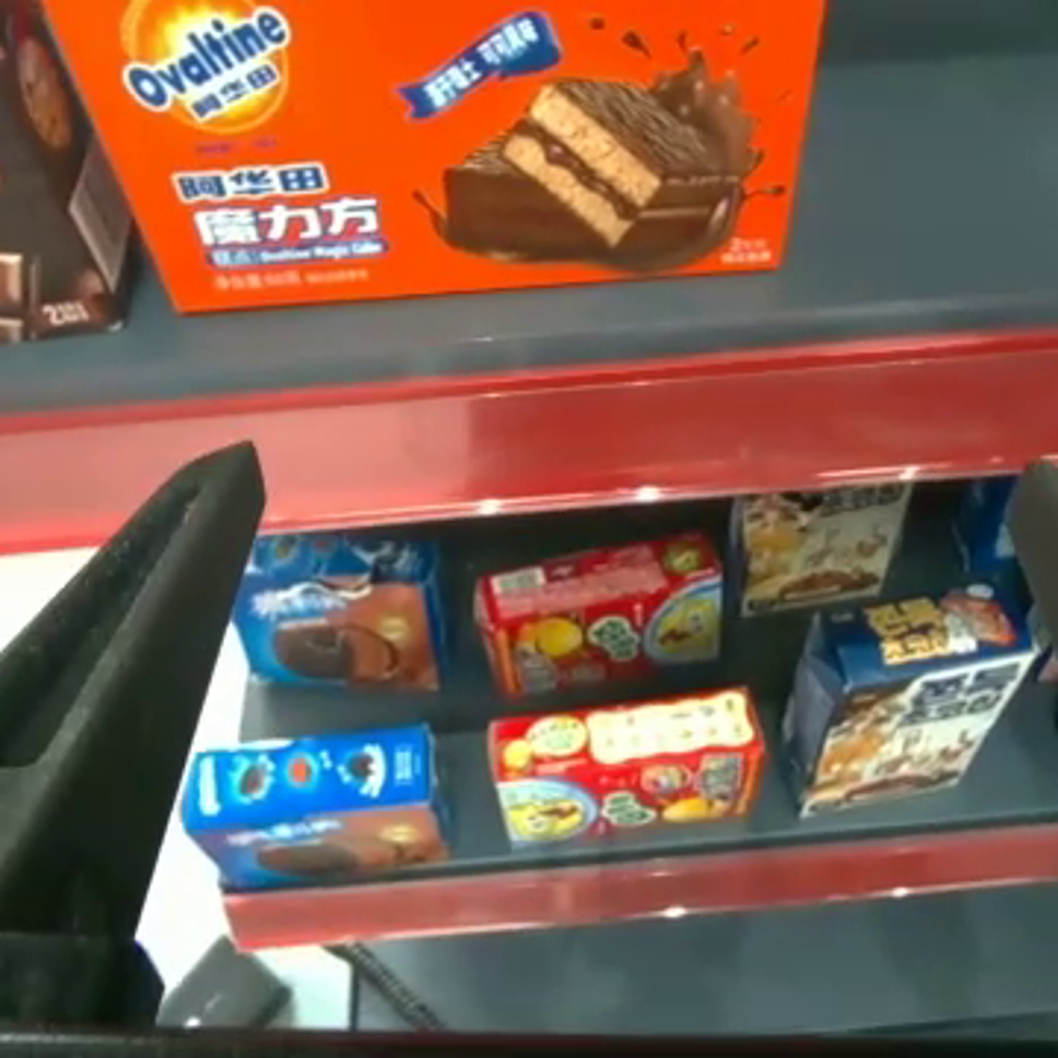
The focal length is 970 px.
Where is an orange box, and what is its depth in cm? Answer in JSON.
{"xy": [371, 148], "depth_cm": 24.0}
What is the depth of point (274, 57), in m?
0.22
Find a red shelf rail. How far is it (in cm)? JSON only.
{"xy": [947, 407], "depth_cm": 26.6}
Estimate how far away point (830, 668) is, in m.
0.50
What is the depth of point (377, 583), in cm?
60.8
